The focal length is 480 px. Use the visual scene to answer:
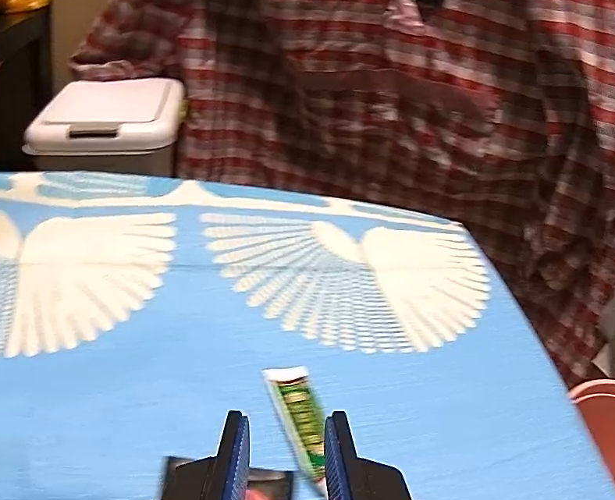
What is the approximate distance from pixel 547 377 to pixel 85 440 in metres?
0.336

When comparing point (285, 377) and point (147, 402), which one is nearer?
point (147, 402)

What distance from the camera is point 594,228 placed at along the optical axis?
21.84 inches

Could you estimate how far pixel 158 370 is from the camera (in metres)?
0.292

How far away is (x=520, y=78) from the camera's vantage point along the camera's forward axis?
1.887 ft

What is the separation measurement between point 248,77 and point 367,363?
0.552 m

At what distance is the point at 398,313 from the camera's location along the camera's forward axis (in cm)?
38.3

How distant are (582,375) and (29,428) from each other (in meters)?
0.670

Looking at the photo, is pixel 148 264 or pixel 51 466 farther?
pixel 148 264

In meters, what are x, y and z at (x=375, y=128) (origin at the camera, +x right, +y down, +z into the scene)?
(0.102, -0.183, 0.699)

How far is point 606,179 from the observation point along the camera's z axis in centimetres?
49.5

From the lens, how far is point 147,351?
0.302m

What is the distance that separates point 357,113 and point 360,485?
2.174ft

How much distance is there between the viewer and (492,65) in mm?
590

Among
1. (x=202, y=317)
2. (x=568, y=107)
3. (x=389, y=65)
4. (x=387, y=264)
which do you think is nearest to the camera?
(x=202, y=317)

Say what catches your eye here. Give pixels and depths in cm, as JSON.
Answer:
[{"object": "green sachet", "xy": [293, 406], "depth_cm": 29.1}, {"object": "red plaid shirt", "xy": [429, 55], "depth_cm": 61.6}, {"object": "white lidded bin", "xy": [109, 118], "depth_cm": 54.9}, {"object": "blue table", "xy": [55, 406], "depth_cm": 24.8}]

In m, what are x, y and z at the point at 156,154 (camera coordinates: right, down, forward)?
(-0.182, -0.119, 0.560)

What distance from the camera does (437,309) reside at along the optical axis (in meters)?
0.396
